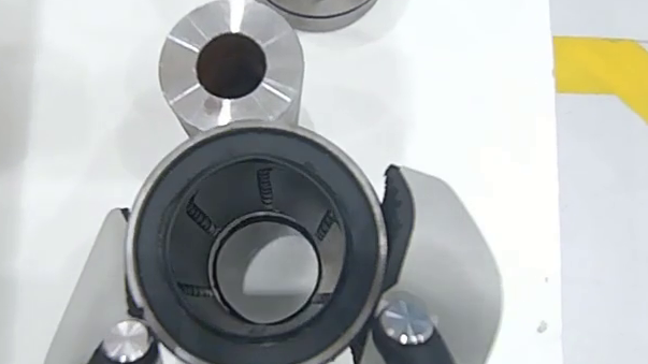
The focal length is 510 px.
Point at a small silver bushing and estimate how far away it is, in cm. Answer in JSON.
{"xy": [231, 67], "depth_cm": 13.5}
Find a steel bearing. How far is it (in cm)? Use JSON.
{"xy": [255, 251], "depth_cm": 15.2}
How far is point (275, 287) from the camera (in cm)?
15.4
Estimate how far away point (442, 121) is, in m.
0.178
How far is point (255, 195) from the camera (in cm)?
12.0
